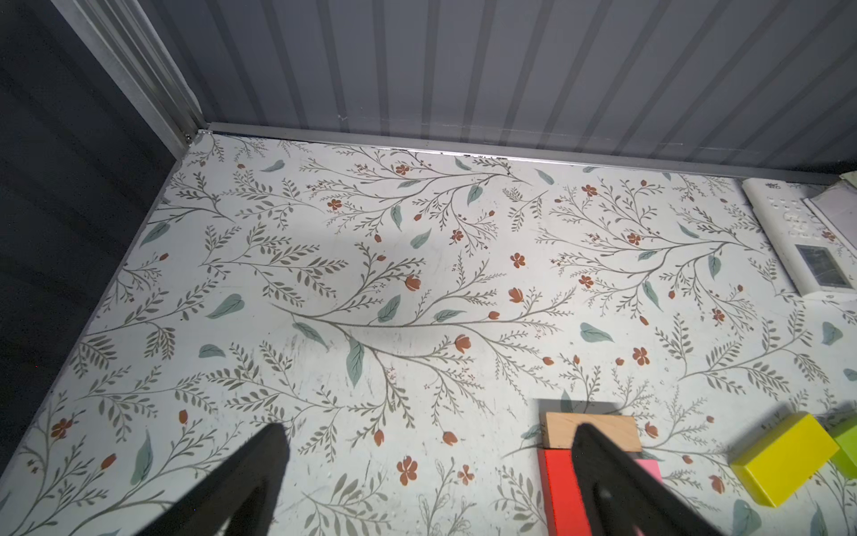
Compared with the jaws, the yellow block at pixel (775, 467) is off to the right.
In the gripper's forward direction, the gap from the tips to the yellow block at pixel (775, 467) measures 0.082 meters.
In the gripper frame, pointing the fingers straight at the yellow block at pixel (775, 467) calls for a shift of 0.276 meters right and 0.153 meters down.
